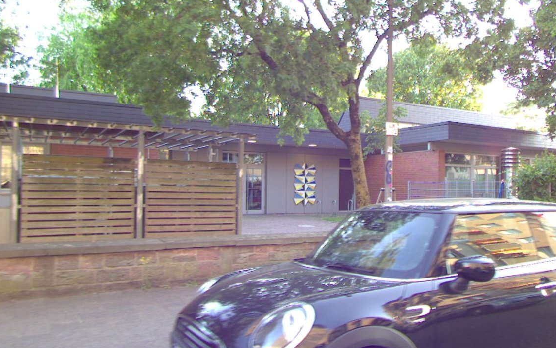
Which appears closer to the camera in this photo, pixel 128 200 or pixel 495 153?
pixel 128 200

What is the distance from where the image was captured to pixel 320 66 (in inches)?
297

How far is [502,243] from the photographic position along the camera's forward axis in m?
4.45

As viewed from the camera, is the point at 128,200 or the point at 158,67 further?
the point at 128,200

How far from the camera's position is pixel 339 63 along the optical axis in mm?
7140

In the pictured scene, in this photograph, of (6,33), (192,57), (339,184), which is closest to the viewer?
(192,57)

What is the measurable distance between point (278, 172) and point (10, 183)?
48.6 ft

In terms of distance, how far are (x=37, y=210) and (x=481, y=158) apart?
769 inches

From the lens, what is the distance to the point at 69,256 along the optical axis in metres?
6.14

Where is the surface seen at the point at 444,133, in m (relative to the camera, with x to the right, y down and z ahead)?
(6.55, -1.51, 18.72)

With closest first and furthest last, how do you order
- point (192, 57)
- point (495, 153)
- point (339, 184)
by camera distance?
point (192, 57)
point (495, 153)
point (339, 184)

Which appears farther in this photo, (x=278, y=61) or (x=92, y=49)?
(x=92, y=49)

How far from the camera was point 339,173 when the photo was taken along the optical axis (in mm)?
25433

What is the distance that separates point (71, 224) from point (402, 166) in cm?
1570

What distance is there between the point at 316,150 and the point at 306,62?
16251mm

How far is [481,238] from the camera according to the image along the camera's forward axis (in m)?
3.83

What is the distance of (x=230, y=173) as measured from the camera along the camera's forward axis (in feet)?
32.4

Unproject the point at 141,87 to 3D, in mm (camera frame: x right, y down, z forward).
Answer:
(-2076, -1259, 7519)

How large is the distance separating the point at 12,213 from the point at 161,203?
8.26ft

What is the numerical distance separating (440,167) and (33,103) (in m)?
14.8

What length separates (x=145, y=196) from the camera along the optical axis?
9075 mm

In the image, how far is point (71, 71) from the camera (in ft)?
116

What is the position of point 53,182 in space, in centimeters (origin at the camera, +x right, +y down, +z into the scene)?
(-376, 14, 836)
